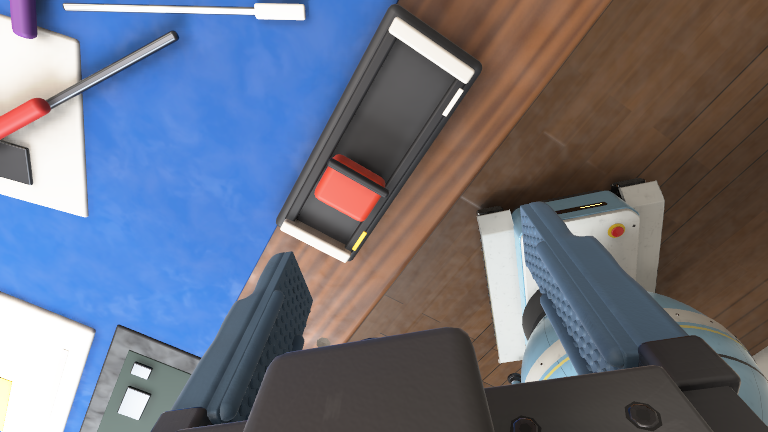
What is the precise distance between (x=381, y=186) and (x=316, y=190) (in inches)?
2.74

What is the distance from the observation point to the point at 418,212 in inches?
18.39

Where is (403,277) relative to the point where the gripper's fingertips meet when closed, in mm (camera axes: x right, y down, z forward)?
(65, 220, 1264)

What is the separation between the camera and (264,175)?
446 millimetres

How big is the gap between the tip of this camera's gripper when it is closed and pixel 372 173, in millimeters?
247

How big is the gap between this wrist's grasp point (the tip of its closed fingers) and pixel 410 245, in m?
0.33

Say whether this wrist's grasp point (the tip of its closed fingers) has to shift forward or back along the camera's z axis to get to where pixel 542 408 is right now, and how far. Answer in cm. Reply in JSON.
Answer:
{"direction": "back", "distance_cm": 9.5}

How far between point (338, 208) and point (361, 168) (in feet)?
0.16

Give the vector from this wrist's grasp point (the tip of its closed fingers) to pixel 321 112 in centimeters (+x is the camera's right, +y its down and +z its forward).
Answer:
(-8.0, -13.2, 25.3)

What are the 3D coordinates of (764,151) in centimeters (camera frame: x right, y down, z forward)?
(119.7, -20.3, 116.0)

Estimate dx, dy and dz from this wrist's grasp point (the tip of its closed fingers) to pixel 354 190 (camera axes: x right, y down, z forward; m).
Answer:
(-0.041, -0.044, 0.227)

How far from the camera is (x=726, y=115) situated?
3.653 ft

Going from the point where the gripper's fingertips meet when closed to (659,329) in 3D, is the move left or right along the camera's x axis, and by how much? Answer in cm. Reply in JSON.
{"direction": "right", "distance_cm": 5.0}

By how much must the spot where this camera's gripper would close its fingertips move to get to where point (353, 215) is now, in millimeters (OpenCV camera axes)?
(-43, -18, 241)

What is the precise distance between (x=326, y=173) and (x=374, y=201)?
0.06 metres

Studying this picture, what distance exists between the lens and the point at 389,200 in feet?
1.42

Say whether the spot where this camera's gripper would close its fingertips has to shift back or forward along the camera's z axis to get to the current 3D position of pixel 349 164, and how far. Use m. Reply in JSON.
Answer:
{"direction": "forward", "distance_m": 0.222}

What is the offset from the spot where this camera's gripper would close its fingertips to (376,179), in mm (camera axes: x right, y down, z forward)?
(-18, -56, 230)

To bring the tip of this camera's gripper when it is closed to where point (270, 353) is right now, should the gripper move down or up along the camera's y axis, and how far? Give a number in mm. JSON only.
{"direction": "down", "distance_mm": 28}

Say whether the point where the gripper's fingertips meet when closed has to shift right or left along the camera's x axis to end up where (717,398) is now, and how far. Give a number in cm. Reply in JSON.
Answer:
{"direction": "right", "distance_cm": 4.9}
